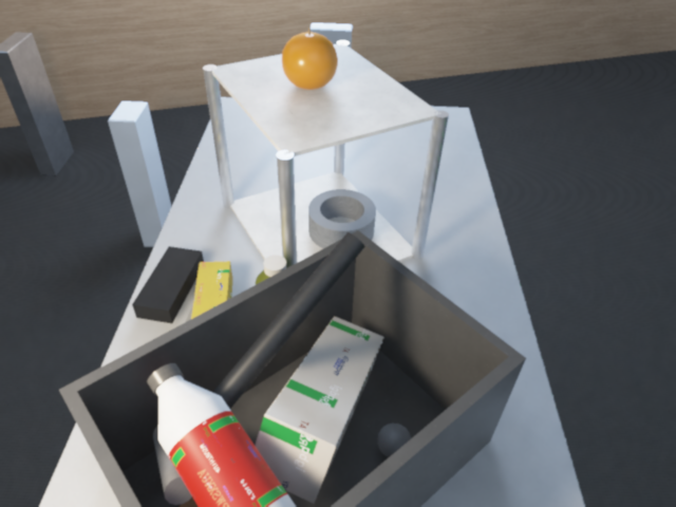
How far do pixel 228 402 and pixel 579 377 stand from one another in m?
1.484

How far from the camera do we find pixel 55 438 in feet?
4.946

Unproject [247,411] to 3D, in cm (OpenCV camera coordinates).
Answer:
(-11.5, 20.1, 68.5)

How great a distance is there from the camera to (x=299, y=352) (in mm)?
740

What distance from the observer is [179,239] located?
93.0cm

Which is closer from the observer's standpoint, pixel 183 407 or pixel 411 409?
pixel 183 407

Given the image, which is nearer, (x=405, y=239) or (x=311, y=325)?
(x=311, y=325)

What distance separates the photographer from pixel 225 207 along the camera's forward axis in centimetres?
99.8

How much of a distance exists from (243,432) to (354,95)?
49.6 cm

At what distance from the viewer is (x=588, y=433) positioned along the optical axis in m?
1.562

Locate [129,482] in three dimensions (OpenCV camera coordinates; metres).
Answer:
(-0.238, 0.261, 0.614)

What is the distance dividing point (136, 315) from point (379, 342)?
1.206 ft

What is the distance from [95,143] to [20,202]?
1.683ft

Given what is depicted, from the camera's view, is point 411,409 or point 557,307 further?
point 557,307

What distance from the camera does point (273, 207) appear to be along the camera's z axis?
3.257ft

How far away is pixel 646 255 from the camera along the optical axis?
7.041 feet

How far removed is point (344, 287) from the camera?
727 mm

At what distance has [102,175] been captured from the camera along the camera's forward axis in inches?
96.54

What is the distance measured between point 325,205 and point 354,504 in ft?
1.911

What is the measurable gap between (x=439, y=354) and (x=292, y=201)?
0.265 metres

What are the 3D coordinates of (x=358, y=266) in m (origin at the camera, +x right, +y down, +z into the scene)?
(0.027, 0.017, 0.709)

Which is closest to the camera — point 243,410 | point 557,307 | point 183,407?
point 183,407

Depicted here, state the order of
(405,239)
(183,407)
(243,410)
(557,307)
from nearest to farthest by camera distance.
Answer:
(183,407) < (243,410) < (405,239) < (557,307)
